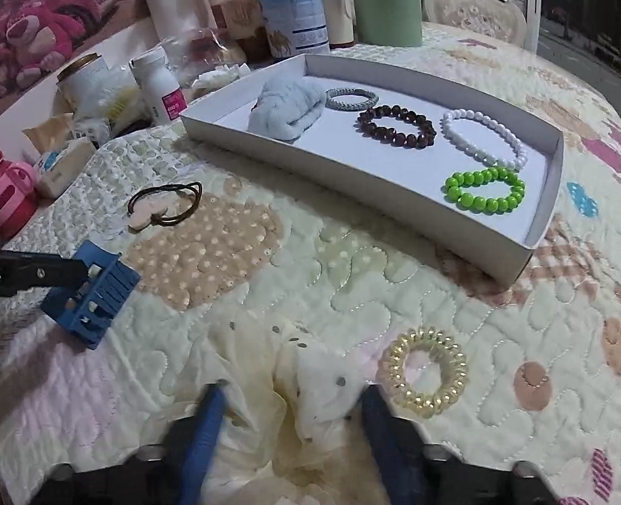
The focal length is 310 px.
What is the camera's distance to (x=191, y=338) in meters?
0.163

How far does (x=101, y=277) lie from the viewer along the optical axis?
0.168 meters

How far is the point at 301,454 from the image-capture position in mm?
98

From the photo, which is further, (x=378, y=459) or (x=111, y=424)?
(x=111, y=424)

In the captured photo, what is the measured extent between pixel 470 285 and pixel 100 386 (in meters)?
0.231

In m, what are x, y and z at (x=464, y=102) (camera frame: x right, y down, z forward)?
(0.169, -0.172, 0.288)

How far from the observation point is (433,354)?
0.462ft

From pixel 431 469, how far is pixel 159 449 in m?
0.076

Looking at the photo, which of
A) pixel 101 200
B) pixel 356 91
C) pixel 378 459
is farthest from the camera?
pixel 356 91

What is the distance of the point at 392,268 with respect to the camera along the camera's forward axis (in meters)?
0.177

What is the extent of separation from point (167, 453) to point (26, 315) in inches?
10.03

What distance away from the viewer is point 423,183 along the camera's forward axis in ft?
0.716

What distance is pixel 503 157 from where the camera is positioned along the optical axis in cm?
23.7

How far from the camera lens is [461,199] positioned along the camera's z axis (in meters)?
0.199

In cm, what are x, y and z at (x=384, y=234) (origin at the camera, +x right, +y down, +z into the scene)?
(4.6, -1.2, 19.4)

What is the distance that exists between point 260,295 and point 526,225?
189mm

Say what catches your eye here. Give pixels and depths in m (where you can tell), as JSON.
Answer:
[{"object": "white tray", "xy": [386, 176]}, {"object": "clear spiral hair tie", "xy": [429, 372]}, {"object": "blue-grey scrunchie", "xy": [287, 110], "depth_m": 0.253}, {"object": "cream dotted scrunchie", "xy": [310, 395], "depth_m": 0.108}]
